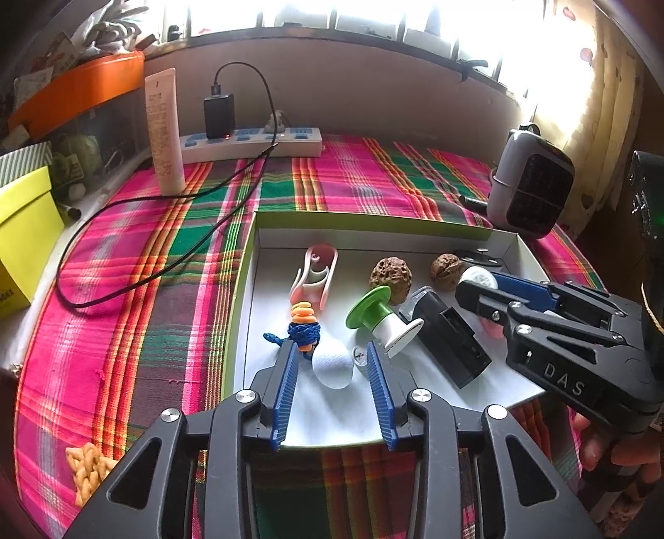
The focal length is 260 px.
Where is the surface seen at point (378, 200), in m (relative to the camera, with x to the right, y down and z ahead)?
(0.050, -0.087, 0.263)

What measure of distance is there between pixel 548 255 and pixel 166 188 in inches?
19.31

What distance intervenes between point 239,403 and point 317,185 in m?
0.243

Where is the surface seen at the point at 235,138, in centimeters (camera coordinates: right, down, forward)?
(-14.0, -20.7, 31.0)

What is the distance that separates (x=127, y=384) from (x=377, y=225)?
20.6cm

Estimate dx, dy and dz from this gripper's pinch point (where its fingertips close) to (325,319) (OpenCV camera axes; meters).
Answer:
(-0.004, -0.011, 0.029)

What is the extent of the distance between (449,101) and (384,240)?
0.485 metres

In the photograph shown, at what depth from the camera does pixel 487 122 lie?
46.0cm

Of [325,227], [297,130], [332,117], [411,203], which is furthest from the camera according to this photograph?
[332,117]

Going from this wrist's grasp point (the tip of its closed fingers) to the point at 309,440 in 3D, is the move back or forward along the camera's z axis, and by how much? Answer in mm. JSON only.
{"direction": "back", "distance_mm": 20}

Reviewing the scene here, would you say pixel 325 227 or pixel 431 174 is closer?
pixel 325 227

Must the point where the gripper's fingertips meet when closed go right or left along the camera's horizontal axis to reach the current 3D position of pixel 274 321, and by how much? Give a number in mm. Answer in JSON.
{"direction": "left", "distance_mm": 35}

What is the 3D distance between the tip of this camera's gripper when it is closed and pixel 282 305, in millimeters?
48

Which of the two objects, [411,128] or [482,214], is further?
[411,128]

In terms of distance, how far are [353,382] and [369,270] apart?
0.286ft

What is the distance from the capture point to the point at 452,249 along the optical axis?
0.686 feet

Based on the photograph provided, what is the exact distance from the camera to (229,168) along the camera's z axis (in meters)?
0.293

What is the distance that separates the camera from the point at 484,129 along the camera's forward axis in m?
0.473

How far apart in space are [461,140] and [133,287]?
0.671 metres

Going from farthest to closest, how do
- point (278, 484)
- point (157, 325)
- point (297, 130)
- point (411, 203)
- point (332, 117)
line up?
point (332, 117) → point (297, 130) → point (411, 203) → point (157, 325) → point (278, 484)

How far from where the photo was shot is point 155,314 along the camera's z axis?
0.146 meters

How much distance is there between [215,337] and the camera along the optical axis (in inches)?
5.62

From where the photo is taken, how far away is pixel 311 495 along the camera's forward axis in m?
0.091

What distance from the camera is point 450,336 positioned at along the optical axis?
0.135 metres

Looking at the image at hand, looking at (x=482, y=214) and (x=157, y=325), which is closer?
(x=157, y=325)

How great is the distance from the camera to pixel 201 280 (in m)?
0.169

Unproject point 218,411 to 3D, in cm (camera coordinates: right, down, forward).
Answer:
(-3.6, 4.2, 6.9)
